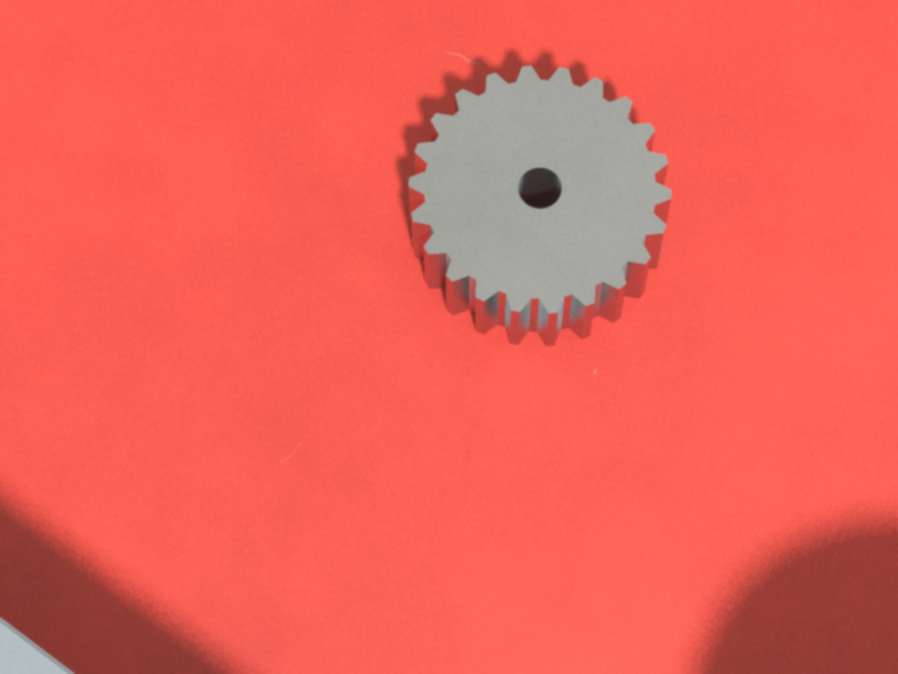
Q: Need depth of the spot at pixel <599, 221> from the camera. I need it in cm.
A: 64.3 cm
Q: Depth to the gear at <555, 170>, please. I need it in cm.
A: 64.6 cm
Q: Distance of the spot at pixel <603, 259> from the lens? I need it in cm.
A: 64.1 cm
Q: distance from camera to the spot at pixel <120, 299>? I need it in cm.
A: 66.2 cm
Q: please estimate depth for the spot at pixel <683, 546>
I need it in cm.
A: 64.7 cm
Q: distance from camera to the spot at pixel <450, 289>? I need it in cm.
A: 64.6 cm
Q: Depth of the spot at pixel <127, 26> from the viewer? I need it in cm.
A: 68.0 cm
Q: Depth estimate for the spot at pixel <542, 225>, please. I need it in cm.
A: 64.3 cm
